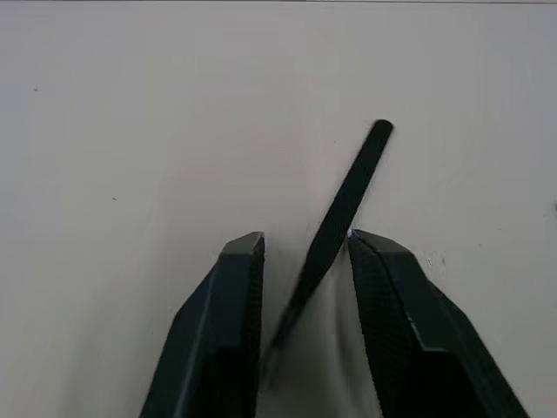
Seen from the camera, the tweezers at (336, 219) lie at a depth of 10.7 centimeters.
From the lens, the point at (253, 364) is about 7.0 centimeters away.
The offset in depth of the point at (279, 213) relative to the point at (92, 394) is 2.5 centimeters.
The straight-line distance between the tweezers at (336, 219) and the point at (315, 321) is 3.2 centimeters.
From the lens, the point at (315, 321) is about 9.4 centimeters away.
